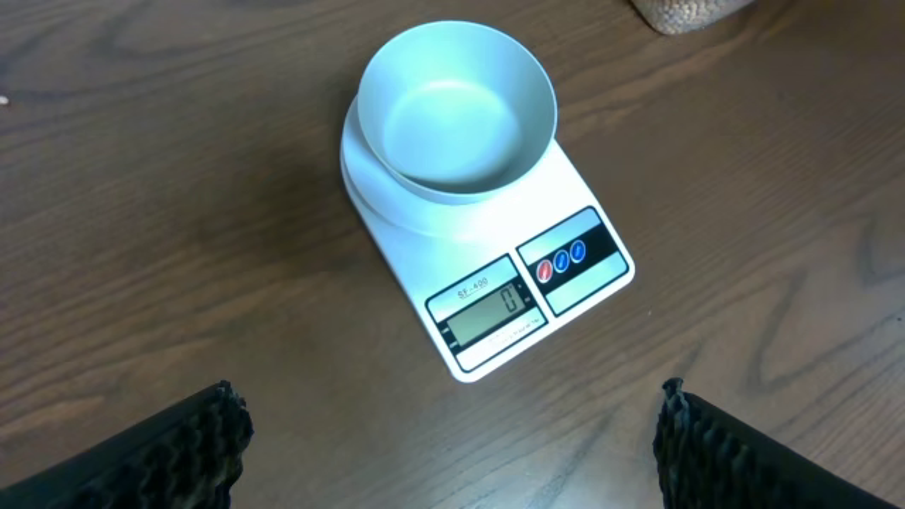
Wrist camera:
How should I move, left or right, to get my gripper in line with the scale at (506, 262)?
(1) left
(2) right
2
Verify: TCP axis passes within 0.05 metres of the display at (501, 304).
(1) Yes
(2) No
2
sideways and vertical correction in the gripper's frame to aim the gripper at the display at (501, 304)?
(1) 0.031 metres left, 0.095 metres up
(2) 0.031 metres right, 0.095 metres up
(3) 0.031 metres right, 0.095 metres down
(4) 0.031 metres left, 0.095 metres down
3
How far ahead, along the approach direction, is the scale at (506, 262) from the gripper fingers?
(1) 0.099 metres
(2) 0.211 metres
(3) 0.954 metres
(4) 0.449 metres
2
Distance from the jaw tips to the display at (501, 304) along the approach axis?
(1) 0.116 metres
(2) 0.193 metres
2
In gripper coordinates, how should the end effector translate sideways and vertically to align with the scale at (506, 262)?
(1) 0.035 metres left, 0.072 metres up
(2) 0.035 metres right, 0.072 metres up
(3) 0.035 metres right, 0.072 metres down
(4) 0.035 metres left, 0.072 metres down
3
